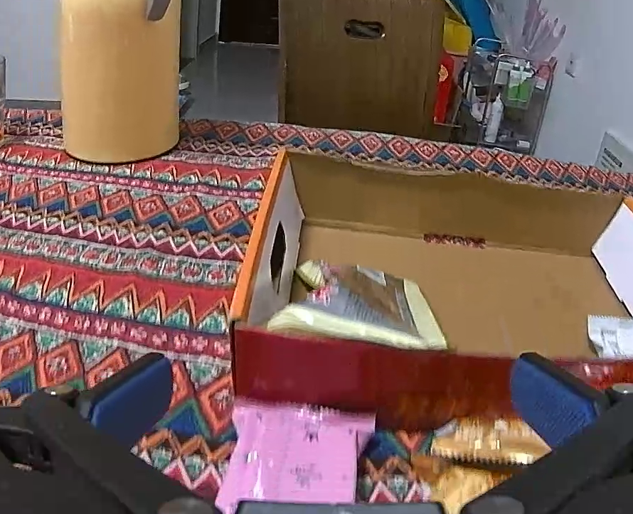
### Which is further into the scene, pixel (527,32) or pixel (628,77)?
pixel (527,32)

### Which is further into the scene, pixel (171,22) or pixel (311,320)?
pixel (171,22)

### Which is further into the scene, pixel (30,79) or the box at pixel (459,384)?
pixel (30,79)

